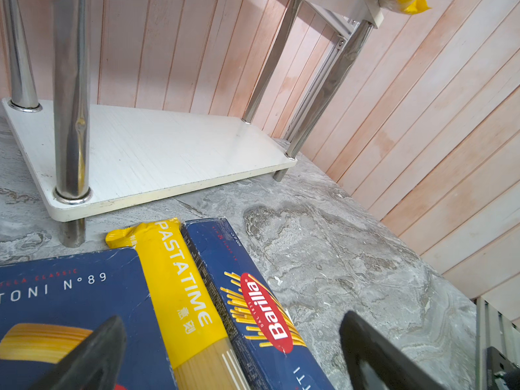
Q1. In order to align with the wide box at (278, 363), should the arm translate left or right?
A1. right

Q2. Forward distance along the approach axis, fingertips to the wide box at (278, 363) in centimeters? Number only.
A2. 6

